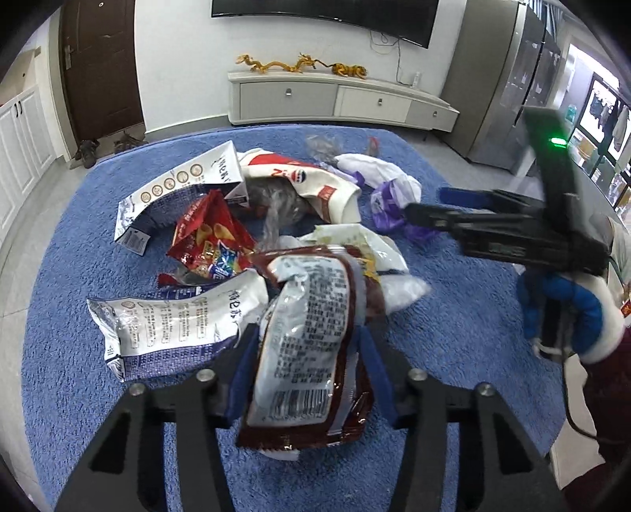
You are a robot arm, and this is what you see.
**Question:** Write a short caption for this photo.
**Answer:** A gripper holds a package above a pile of wrappers on a blue surface in a home.

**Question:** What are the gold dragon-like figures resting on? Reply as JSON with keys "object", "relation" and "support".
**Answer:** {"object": "gold dragon-like figures", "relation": "on", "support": "low white and grey cabinet"}

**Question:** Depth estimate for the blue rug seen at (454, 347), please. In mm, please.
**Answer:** about 176 mm

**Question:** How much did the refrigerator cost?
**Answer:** Can't tell from the photo.

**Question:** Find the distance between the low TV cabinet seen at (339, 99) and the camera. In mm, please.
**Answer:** about 1248 mm

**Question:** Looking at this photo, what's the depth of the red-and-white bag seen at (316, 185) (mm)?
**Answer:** about 195 mm

